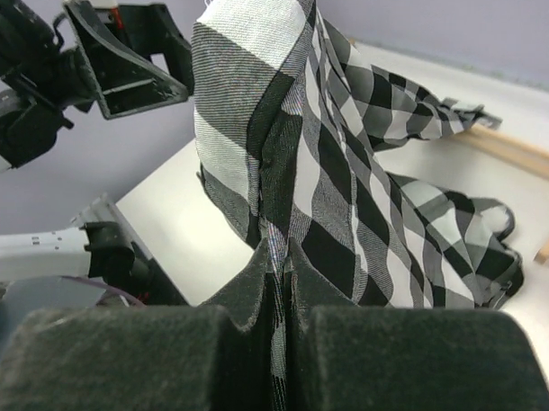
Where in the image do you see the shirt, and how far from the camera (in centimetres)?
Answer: [284, 121], 13.5 cm
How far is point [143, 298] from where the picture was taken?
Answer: ~62.6 cm
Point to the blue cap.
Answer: not found
